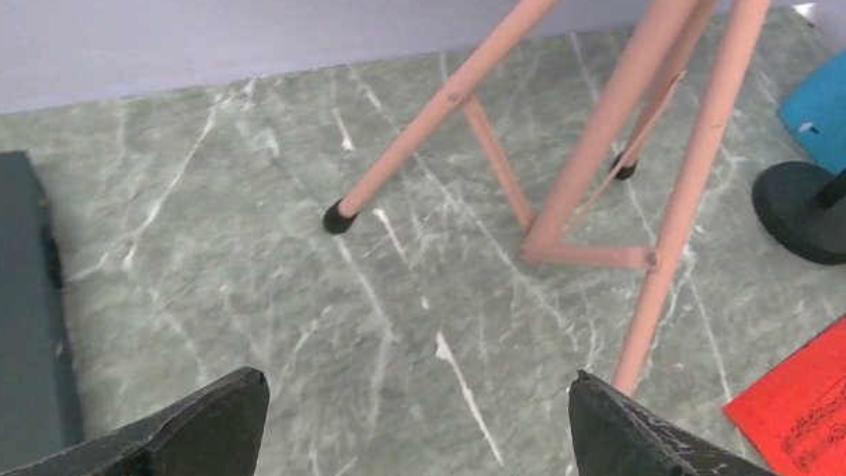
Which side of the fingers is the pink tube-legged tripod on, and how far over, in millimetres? 106 millimetres to the right
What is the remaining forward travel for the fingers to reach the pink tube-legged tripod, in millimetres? 197 millimetres
